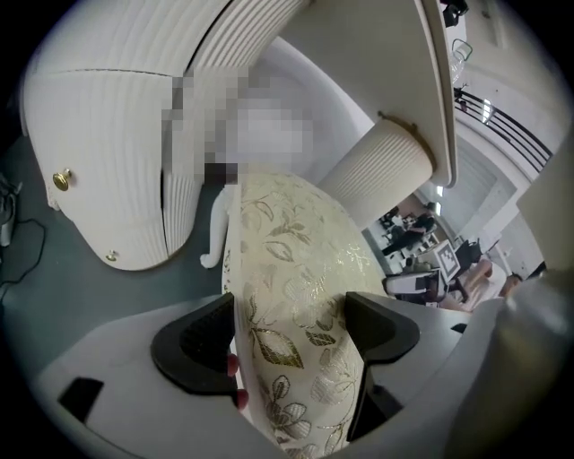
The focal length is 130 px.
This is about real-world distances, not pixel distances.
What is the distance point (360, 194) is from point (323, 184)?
0.154 m

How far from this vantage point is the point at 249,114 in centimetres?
49.4

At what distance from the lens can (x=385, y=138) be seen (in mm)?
332

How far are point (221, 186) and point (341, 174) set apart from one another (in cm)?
62.6

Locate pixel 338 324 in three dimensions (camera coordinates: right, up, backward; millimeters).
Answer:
(36, -75, -90)

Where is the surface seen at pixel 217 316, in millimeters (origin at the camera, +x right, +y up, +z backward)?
(-40, -47, -61)

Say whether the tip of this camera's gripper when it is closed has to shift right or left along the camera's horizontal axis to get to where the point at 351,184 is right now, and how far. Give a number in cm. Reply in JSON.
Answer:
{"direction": "right", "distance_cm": 19.3}

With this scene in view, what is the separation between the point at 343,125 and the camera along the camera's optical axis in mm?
617

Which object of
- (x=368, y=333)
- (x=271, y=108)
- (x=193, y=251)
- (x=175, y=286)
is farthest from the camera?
(x=271, y=108)

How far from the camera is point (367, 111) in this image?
0.423 m

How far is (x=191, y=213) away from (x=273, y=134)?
21.09 inches

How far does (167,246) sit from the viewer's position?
29.3 centimetres

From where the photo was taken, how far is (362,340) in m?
0.067

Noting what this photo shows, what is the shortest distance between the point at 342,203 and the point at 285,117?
1.621ft

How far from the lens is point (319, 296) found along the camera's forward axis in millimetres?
97

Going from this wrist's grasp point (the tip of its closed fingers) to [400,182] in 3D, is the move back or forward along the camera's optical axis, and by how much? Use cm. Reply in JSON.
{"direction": "forward", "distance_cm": 25.3}

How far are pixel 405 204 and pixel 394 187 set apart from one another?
736.9 cm

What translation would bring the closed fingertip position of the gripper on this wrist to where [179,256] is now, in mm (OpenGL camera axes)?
(-385, -41, -266)

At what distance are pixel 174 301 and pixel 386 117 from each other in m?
0.892

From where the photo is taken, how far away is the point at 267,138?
0.608 m

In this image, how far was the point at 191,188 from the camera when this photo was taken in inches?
10.37

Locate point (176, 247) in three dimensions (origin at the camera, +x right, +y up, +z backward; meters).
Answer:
(-0.363, -0.060, -0.348)

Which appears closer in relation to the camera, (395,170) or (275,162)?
(395,170)

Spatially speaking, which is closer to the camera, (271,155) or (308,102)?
(308,102)

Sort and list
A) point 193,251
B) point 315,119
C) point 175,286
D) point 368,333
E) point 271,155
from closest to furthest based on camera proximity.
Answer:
point 368,333 < point 175,286 < point 193,251 < point 315,119 < point 271,155

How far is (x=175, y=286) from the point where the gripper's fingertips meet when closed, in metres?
0.433

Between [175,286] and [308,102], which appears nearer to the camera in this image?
[175,286]
